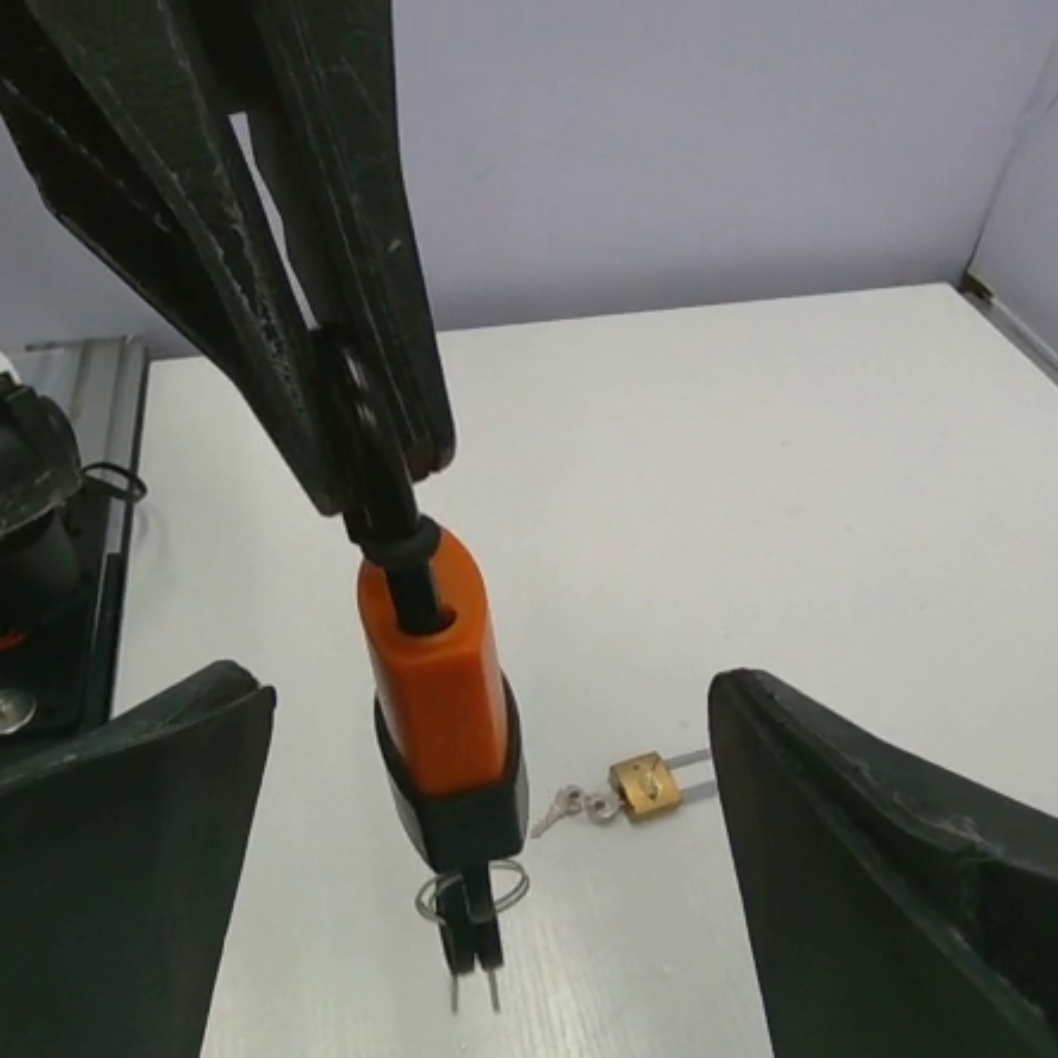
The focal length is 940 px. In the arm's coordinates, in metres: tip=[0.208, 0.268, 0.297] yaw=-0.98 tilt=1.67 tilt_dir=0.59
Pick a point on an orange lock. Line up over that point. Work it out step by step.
Orange lock: pixel (439, 670)
Going straight down, the gripper lands at: (488, 681)
Gap right in the picture ≈ -0.007 m
Gap up in the picture ≈ -0.009 m
Picture right, in the arm's axes = (cos(yaw), sin(yaw)) = (cos(-0.98), sin(-0.98)) = (0.557, -0.830)
Picture up, in the arm's axes = (-sin(yaw), cos(yaw)) = (0.830, 0.557)
Move = gap right * picture right + gap up * picture up = -0.007 * (0.557, -0.830) + (-0.009) * (0.830, 0.557) = (-0.011, 0.001) m
Target = tip + move = (0.208, 0.268) + (-0.011, 0.001) = (0.197, 0.269) m
Distance to move = sqrt((-0.011)^2 + 0.001^2) = 0.011 m
Lined up before the move (within 0.02 m)? 0.011 < 0.02, so yes
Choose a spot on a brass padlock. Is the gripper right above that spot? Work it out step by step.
Brass padlock: pixel (644, 782)
Going straight down, the gripper lands at: (488, 681)
Gap right in the picture ≈ 0.073 m
Gap up in the picture ≈ 0.161 m (as if seen from straight overhead; perspective puts the point's pixel below the landing spot)
Picture right, in the arm's axes = (cos(yaw), sin(yaw)) = (cos(-0.98), sin(-0.98)) = (0.557, -0.830)
Picture up, in the arm's axes = (-sin(yaw), cos(yaw)) = (0.830, 0.557)
Move = gap right * picture right + gap up * picture up = 0.073 * (0.557, -0.830) + 0.161 * (0.830, 0.557) = (0.174, 0.029) m
Target = tip + move = (0.208, 0.268) + (0.174, 0.029) = (0.382, 0.297) m
Distance to move = sqrt(0.174^2 + 0.029^2) = 0.176 m
Lined up (within 0.02 m)? 0.176 >= 0.02, so no
